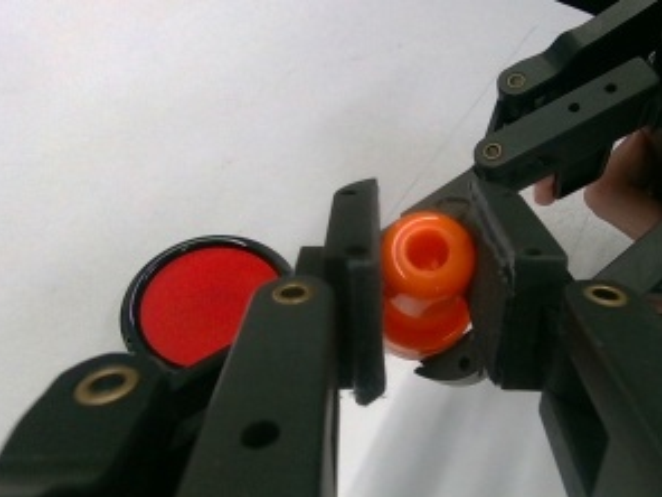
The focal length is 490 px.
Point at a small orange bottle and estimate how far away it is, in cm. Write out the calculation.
Pixel: (426, 240)
Opposite edges: (428, 213), (428, 354)
Size in pixels = 354 − 213 = 141 px
Physical size ≈ 3.1 cm
Distance from the camera = focal length × physical size ÷ size in pixels = 490 × 3.1 ÷ 141 = 10.8 cm
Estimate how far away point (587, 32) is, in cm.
12.8
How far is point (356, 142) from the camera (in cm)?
27.7
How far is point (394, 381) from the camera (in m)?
0.20
